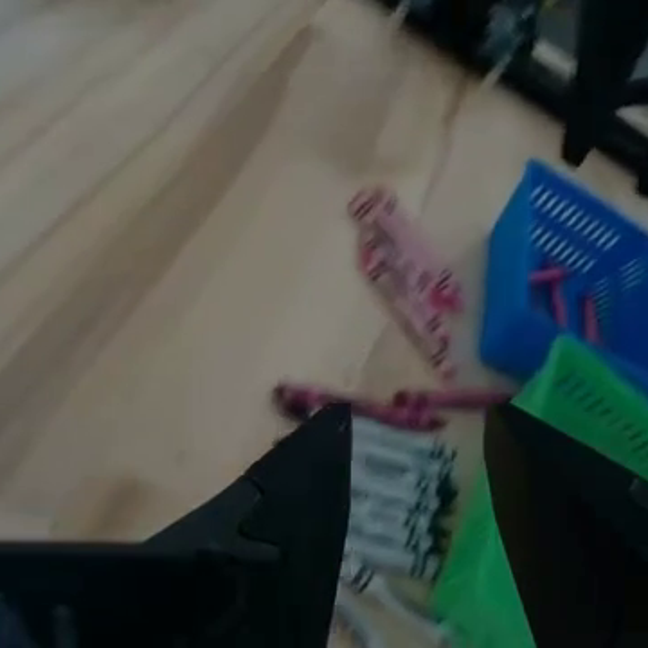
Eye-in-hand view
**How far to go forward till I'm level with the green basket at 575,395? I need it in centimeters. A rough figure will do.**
I'd say 18 cm.

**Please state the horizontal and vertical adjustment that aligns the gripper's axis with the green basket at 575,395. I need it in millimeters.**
The gripper should go 98 mm right and 83 mm down.

